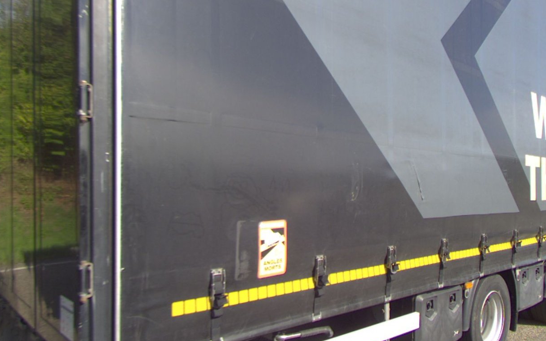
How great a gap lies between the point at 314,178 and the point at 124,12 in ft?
3.81

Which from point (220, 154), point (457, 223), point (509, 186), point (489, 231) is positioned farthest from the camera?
point (509, 186)

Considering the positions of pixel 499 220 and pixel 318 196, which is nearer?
pixel 318 196

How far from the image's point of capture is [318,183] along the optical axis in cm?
221

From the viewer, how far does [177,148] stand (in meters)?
1.78

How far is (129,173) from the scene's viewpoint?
5.39 feet

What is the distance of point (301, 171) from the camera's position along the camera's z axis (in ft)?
7.21

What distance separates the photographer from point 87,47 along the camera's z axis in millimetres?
1590

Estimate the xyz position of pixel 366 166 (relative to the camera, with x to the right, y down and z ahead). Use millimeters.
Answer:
(519, -17, 2472)

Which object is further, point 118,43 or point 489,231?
point 489,231

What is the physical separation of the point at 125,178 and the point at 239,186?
49cm

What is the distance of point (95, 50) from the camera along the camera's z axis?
1582 mm

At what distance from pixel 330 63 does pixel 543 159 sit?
3122mm

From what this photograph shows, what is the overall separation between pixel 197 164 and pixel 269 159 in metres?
0.44

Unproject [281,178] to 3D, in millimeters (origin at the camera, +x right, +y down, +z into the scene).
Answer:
(40, 34, 2029)

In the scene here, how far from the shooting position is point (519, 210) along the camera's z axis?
3.83 m

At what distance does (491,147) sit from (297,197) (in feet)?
6.96

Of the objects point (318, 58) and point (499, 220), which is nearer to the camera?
point (318, 58)

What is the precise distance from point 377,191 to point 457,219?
95 cm

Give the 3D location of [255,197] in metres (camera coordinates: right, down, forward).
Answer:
(-0.07, 0.11, 1.92)

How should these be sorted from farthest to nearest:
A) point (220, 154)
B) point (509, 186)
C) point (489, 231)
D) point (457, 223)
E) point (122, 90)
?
point (509, 186) → point (489, 231) → point (457, 223) → point (220, 154) → point (122, 90)

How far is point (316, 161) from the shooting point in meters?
2.22

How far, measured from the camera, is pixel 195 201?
175 centimetres
